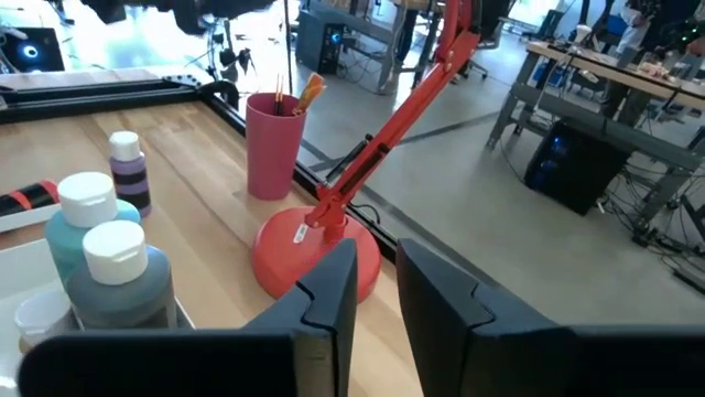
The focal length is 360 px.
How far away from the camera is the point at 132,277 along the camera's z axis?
0.187 meters

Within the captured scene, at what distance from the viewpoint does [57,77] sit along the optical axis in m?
0.629

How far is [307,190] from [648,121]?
310.6 cm

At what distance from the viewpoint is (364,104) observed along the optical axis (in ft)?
10.461

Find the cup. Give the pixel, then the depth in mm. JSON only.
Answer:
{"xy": [273, 145], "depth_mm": 448}

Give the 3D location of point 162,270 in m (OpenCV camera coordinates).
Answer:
(-0.107, 0.043, 0.203)

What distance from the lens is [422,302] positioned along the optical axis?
87 mm

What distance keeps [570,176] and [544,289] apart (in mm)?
964

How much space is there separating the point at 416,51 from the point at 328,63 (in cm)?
98.5

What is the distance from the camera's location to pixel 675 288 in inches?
75.32

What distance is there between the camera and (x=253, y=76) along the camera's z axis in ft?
9.473

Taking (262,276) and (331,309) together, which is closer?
(331,309)

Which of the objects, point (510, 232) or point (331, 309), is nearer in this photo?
point (331, 309)

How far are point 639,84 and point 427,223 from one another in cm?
154.8

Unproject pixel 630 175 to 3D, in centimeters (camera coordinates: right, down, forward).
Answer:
(186.9, -12.6, 236.6)

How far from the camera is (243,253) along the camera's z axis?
1.347ft

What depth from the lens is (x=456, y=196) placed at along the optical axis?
2.235 meters

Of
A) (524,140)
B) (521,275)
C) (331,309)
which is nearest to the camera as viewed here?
(331,309)
